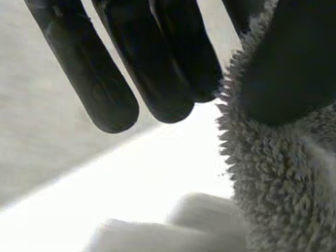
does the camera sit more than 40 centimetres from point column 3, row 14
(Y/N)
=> Y
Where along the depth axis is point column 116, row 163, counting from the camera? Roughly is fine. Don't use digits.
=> sixty-four centimetres
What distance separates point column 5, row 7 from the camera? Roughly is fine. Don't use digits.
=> sixty centimetres
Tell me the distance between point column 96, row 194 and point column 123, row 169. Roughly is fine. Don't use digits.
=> eight centimetres
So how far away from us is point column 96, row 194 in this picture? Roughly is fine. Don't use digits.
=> fifty-four centimetres
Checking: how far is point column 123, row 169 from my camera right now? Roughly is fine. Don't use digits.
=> sixty centimetres
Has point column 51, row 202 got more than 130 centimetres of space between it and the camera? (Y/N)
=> N
